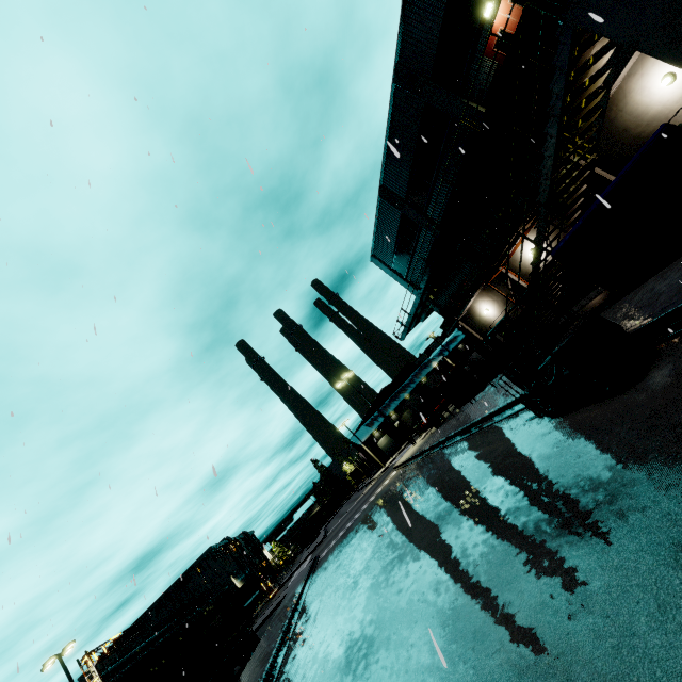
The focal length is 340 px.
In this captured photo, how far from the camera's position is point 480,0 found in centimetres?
1429

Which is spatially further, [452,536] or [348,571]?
[348,571]

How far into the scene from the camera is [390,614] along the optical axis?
6824 millimetres

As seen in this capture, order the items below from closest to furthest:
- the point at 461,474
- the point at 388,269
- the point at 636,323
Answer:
the point at 636,323, the point at 461,474, the point at 388,269

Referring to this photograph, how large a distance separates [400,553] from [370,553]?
4.22 m

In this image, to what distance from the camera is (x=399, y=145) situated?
72.7ft

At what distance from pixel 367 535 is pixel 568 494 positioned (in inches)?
591

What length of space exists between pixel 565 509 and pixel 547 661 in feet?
6.52

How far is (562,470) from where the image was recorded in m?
5.40

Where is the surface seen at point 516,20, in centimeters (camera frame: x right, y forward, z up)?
(706, 1373, 1289)

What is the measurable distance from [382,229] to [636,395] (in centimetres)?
2638

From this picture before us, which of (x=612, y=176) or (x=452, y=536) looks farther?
(x=612, y=176)

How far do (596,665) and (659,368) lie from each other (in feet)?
14.8

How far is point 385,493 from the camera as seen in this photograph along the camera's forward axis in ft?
84.0

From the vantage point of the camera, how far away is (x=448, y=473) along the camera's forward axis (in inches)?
487

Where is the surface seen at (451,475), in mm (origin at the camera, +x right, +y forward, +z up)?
(3775, 11672, -4614)

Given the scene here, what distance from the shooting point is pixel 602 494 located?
13.4 feet

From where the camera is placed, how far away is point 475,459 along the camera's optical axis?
10.5m

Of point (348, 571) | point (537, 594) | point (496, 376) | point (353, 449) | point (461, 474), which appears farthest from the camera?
point (353, 449)

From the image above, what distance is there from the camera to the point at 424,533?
9.12 m

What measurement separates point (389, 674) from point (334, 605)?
7.70 meters

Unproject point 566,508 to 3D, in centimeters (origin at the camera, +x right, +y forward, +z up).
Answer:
(298, 451, -222)

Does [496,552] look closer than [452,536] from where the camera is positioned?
Yes
